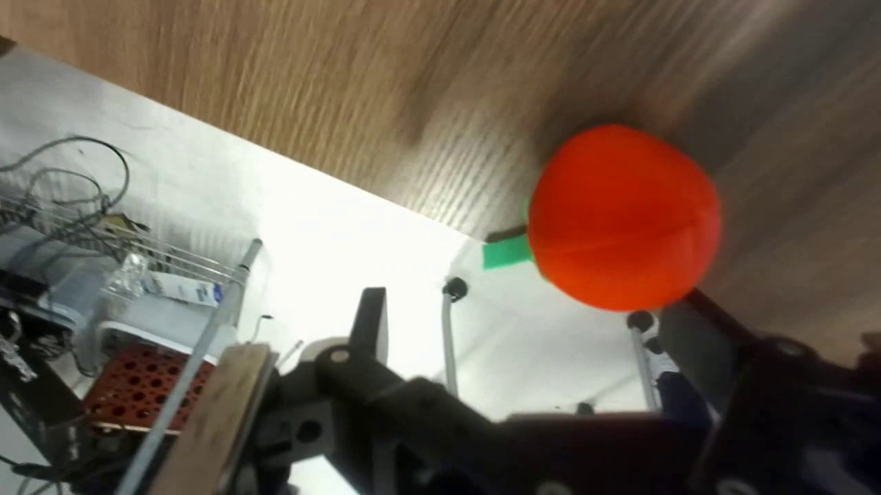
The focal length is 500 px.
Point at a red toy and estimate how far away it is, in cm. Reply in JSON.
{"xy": [623, 218], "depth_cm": 12.5}
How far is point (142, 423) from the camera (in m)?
1.07
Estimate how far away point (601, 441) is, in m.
0.09
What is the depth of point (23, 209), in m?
1.12
